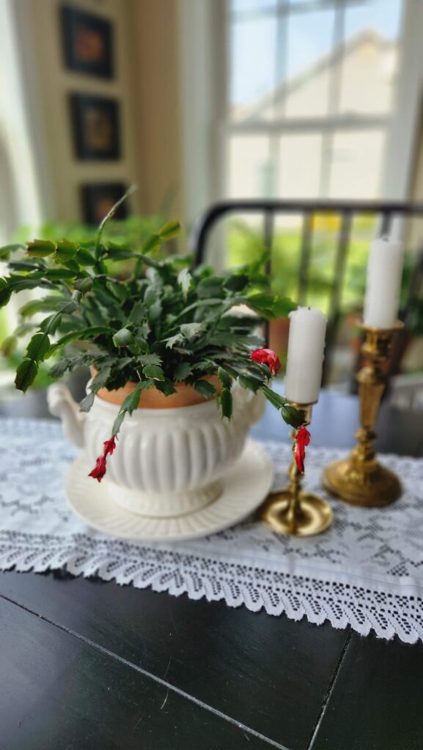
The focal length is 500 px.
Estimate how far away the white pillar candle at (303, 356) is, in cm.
52.9
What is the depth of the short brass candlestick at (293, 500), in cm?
63.9
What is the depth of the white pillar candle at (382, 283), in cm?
62.5
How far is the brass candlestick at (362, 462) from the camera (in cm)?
69.7
